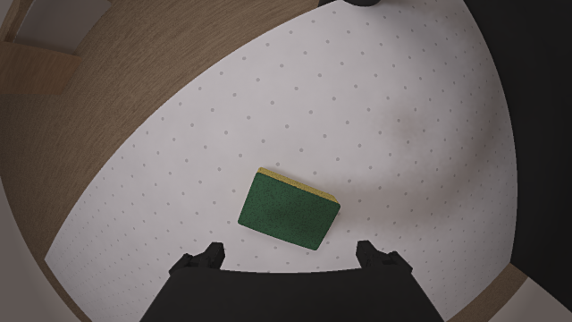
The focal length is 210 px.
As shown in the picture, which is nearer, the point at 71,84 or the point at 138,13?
the point at 138,13

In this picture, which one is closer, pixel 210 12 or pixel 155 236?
pixel 155 236

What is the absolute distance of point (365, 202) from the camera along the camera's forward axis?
0.28 m

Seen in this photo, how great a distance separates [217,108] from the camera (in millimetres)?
254

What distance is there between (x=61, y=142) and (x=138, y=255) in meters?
1.65

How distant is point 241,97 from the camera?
25.2 centimetres

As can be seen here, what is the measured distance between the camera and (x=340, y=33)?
0.777ft

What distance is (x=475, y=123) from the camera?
0.852 feet

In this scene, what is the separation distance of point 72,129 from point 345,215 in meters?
1.77

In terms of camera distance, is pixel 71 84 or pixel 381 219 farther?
pixel 71 84

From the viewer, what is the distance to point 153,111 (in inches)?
36.09

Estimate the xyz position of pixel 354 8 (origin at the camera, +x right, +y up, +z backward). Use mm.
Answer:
(98, 218, -229)

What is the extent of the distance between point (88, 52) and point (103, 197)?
1.42 m

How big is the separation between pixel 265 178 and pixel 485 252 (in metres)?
0.59

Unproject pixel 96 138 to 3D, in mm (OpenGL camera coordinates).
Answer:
(-1228, 147, -931)

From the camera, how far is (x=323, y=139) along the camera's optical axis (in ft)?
0.86

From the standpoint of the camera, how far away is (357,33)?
0.24 meters
